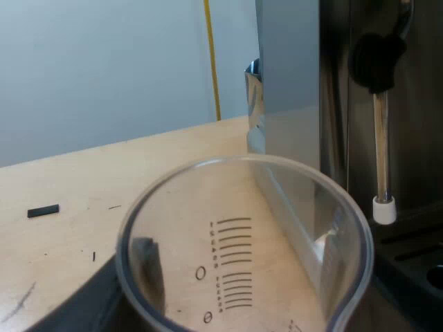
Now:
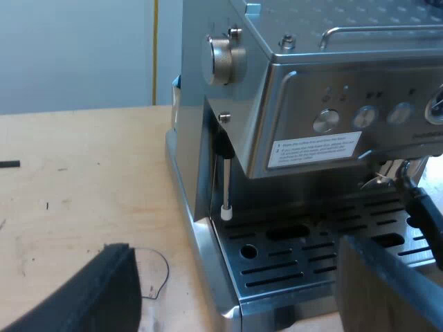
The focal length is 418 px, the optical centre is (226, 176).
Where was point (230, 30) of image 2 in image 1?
out of view
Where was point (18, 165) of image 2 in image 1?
[56, 210]
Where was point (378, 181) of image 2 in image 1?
out of view
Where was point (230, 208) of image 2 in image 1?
[390, 200]
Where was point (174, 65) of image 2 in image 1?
[237, 98]
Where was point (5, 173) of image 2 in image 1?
[38, 222]
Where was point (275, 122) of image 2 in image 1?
out of view
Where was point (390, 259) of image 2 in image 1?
on the gripper
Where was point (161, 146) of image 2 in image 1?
[241, 161]
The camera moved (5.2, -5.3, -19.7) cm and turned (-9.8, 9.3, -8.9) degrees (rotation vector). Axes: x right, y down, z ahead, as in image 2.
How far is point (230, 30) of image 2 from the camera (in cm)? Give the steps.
Same point in image 1: out of view, so can't triangulate
Depth ≈ 30.0 cm
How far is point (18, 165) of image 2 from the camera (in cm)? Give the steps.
Same point in image 1: (56, 210)
Lens distortion: small
With the camera's turn undone = (56, 210) rotated by (9.8, -9.3, 8.9) degrees = (-29, 103)
Disparity in y = 103 - 165 = -62 px
Pixels from centre = 103 - 176 = -73 px
Depth = (focal length · move down - pixels from centre · move ahead) / disparity = (418 · (-5.3) - (-73) · (-19.7)) / (-62) = (-2215.4 - 1438.1) / (-62) = -3653.5 / (-62) = 58.9 cm
